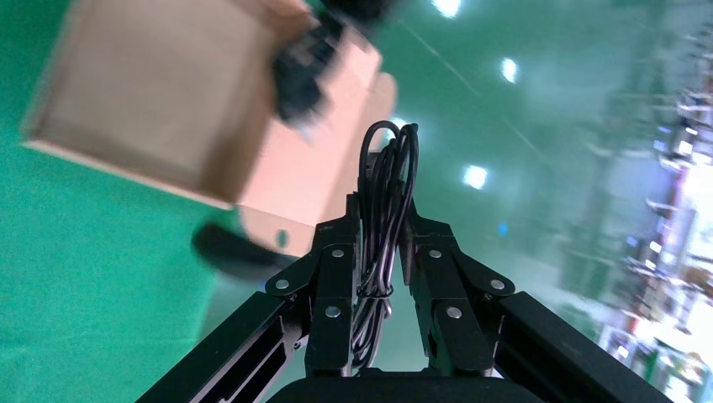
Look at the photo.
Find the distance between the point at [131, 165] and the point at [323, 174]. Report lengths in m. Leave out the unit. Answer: 0.227
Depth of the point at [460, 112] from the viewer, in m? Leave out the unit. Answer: 0.703
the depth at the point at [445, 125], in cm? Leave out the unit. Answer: 68.0
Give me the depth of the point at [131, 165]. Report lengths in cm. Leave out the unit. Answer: 35.8
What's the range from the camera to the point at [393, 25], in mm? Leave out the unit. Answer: 552
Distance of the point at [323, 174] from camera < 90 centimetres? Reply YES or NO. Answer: YES
